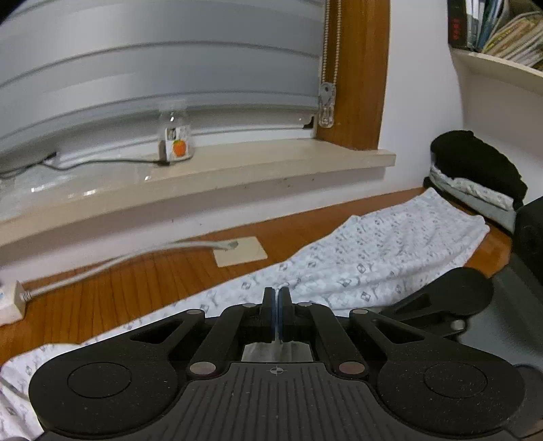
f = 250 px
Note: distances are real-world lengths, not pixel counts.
Question: Report the point-to-point distance between pixel (110, 260) and pixel (118, 254).
Answer: 0.6in

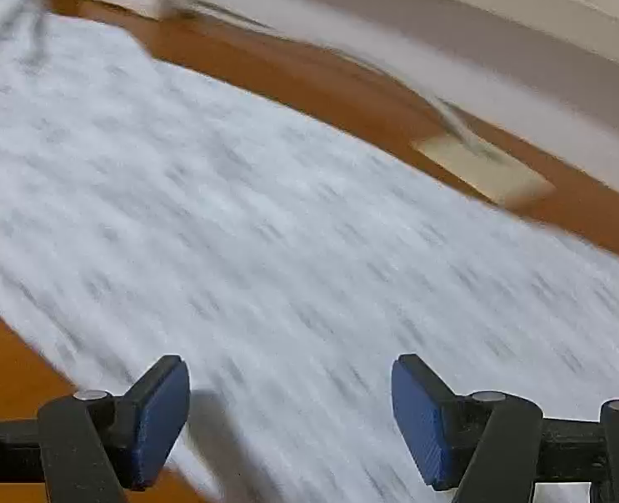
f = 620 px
Question: Report the point-to-point distance between pixel (12, 204) and pixel (561, 36).
Answer: 11.6in

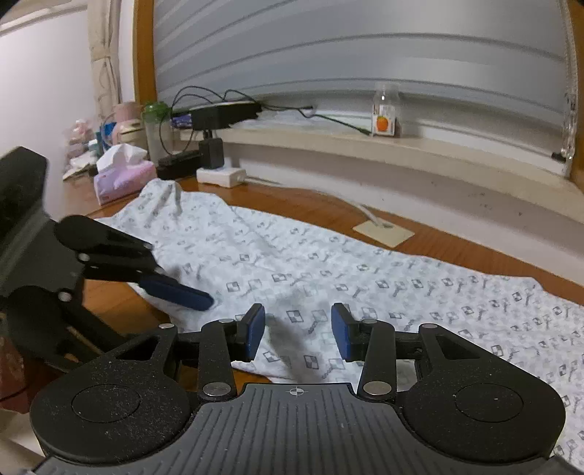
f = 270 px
Question: Report the point-to-point distance between pixel (463, 262) and pixel (264, 376).
Answer: 9.8in

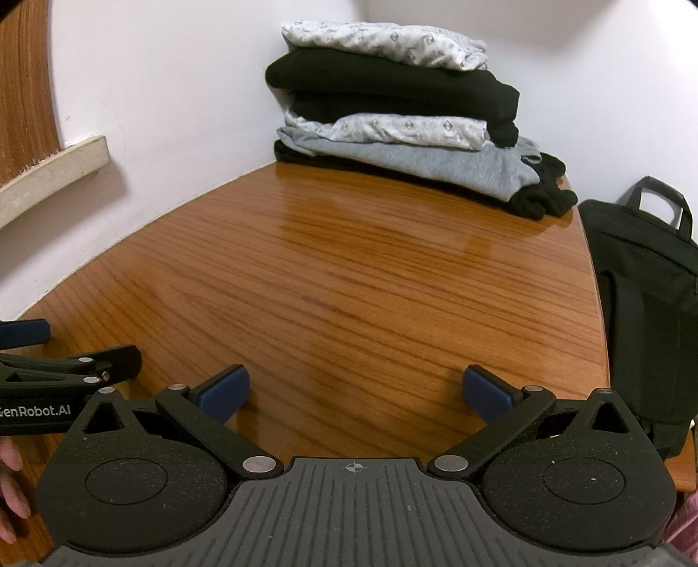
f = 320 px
Question: Report the point-to-point distance between pixel (596, 224) and pixel (189, 65).
Answer: 26.1in

